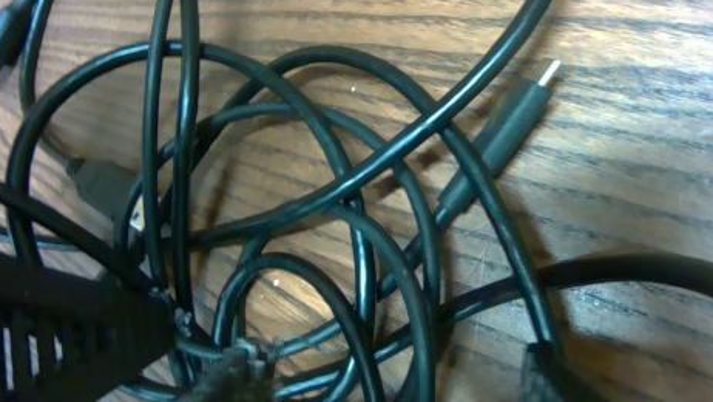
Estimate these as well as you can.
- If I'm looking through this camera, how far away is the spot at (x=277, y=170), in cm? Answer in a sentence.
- The distance from the camera to the spot at (x=277, y=170) is 15.0 cm.
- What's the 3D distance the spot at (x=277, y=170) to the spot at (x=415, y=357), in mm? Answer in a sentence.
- The distance separating the spot at (x=277, y=170) and the spot at (x=415, y=357) is roughly 71 mm.
